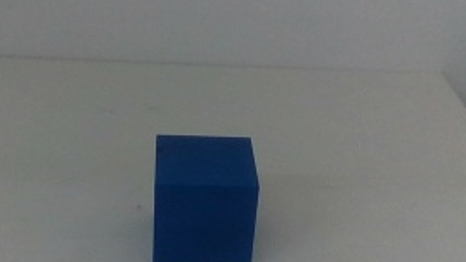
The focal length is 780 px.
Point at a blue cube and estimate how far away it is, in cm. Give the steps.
Position in the image: (208, 184)
Endpoints: (154, 200), (256, 204)
Span in the image = √((256 − 154)² + (204 − 200)²) = 102 px
Actual span ≈ 5.0 cm
Depth = focal length × actual span ÷ span in the image = 780 × 5.0 ÷ 102 = 38.2 cm
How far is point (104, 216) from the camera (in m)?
0.444
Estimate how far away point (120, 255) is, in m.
0.411
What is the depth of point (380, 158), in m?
0.512
